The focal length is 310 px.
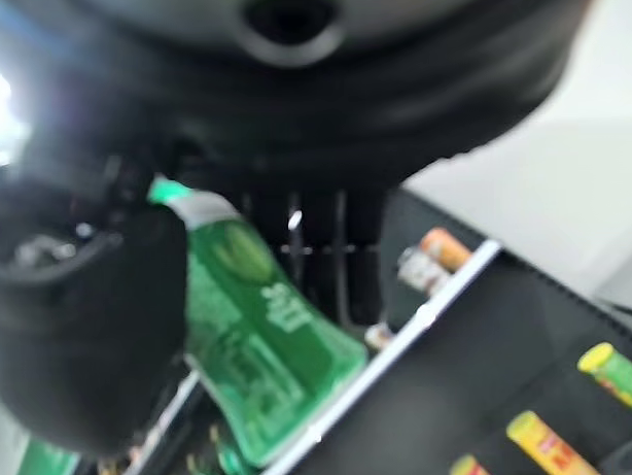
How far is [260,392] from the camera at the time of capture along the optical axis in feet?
0.282

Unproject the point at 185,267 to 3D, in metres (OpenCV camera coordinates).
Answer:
(-0.036, 0.008, 0.084)

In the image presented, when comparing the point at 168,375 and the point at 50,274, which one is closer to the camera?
the point at 50,274

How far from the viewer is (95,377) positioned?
7.3 cm

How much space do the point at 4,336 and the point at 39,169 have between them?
3.6 cm

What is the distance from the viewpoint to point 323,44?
47mm

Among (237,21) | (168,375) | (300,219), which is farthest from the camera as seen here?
(300,219)

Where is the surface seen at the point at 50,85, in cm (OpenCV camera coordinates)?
(-4.2, -2.4, 4.9)

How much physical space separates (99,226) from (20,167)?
0.70 inches

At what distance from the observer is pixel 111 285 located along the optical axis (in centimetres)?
6.8

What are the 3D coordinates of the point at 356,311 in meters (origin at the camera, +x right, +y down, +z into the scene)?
(0.017, 0.031, 0.129)

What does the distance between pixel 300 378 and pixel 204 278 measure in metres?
0.041

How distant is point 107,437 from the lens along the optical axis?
7.7 centimetres

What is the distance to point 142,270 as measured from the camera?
2.85 inches

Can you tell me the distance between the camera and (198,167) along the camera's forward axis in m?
0.073

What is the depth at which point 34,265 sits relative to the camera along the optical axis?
61mm

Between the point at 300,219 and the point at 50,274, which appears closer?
the point at 50,274

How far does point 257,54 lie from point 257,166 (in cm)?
2.3

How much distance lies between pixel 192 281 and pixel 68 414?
0.139 feet

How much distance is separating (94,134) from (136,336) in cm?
4.8

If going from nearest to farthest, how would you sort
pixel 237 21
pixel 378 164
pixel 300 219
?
pixel 237 21, pixel 378 164, pixel 300 219

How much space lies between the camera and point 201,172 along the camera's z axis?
0.250ft
